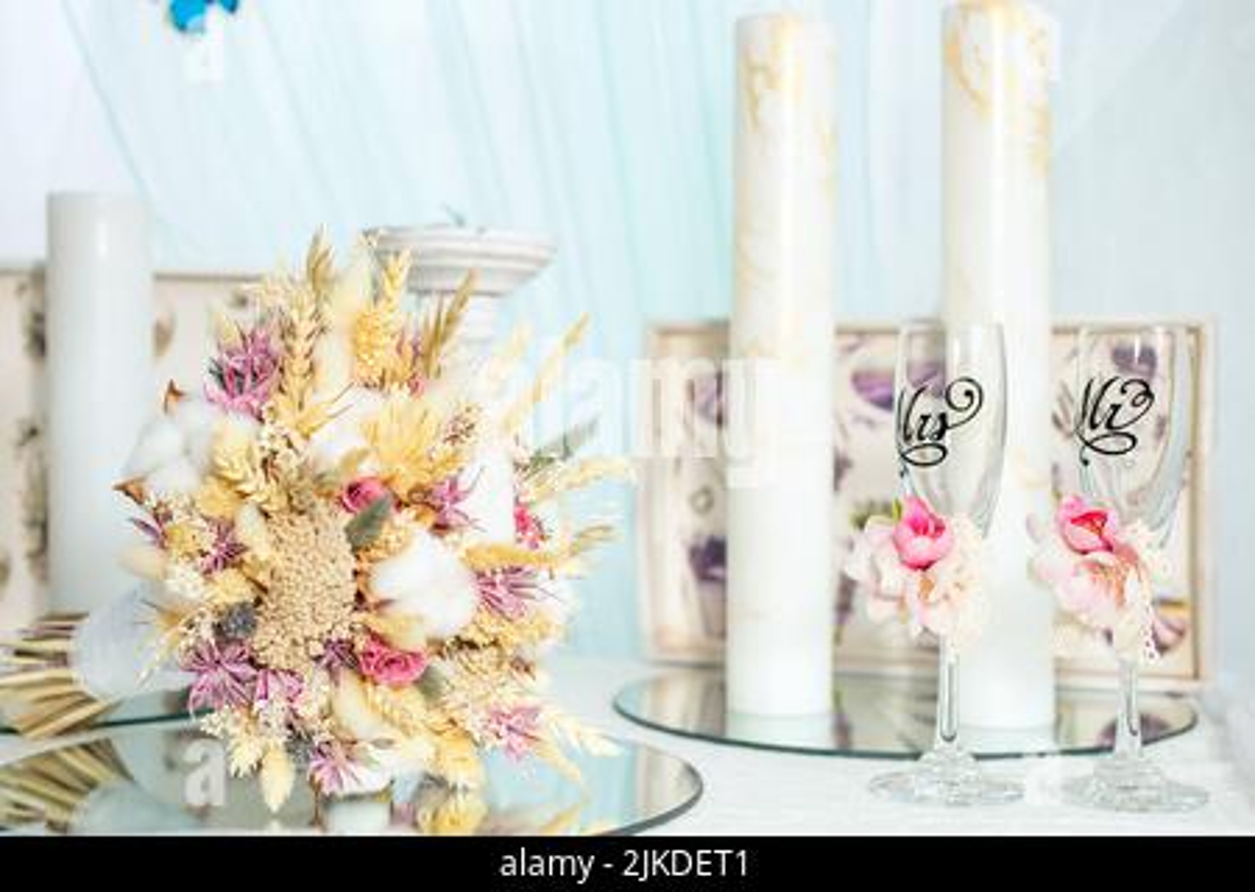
Say which is more distant from the camera: the champagne flute at (1136,494) or the tall white candle at (785,372). -> tall white candle
Estimate how far from the lens the cream dried flower at (305,589) is. In feet, please. Just the number. -> 3.7
Point (274,199) is how far from the camera, in feet? Just the number. -> 5.5
Between the champagne flute at (1136,494) and the cream dried flower at (305,589), what's the distance, in feet? Just the number. -> 1.3
What's the depth of point (1214,98) in this frame, in feet? Just the number. -> 5.2
Tell me the distance between the camera and point (1228,433). In feet, please. Just the number. -> 5.2
For the log: distance between point (372,160) and the tall white candle at (785,372), in feet? Just the number. -> 1.3
Depth reading at point (372,160), in feet? Just the number. -> 5.5
